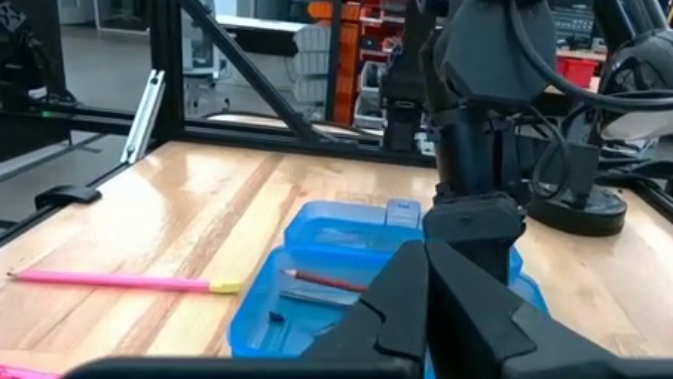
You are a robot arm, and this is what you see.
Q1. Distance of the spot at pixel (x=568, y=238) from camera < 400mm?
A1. Nope

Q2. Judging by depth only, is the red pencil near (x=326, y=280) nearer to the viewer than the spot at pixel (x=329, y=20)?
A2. Yep

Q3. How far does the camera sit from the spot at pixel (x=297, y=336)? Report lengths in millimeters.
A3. The spot at pixel (x=297, y=336) is at a depth of 356mm.

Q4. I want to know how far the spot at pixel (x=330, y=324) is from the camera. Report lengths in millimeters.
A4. Measured from the camera, the spot at pixel (x=330, y=324) is 369mm away.

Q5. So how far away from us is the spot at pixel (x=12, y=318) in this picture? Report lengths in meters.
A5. The depth of the spot at pixel (x=12, y=318) is 0.359m.

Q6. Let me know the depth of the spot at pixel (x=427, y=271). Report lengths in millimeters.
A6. Measured from the camera, the spot at pixel (x=427, y=271) is 86mm away.

